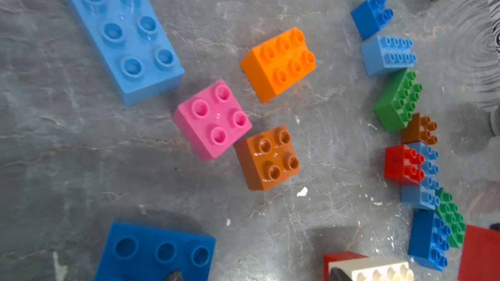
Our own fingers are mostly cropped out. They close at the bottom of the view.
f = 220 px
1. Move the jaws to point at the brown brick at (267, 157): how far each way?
About 0.8 centimeters to the right and 2.6 centimeters up.
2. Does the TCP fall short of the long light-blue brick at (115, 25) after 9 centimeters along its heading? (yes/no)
no
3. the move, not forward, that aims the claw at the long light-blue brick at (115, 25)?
Correction is 6.2 centimeters to the left and 9.3 centimeters up.
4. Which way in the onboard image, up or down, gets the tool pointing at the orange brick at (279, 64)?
It has to go up to point at the orange brick at (279, 64).
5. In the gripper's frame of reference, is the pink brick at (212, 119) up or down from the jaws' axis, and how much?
The gripper's vertical error to the pink brick at (212, 119), expressed in its own frame, is 5.0 centimeters up.
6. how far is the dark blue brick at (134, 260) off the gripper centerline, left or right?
For the dark blue brick at (134, 260): 5.1 centimeters to the left.
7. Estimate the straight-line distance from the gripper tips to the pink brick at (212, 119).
7.6 centimeters away.
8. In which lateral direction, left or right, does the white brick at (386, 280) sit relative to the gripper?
Easy: right.
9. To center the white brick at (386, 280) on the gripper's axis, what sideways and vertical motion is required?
To center the white brick at (386, 280) on the tool axis, the gripper moves 8.7 centimeters to the right and 4.5 centimeters down.
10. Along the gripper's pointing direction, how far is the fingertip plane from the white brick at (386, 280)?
That'd be 2.9 centimeters.
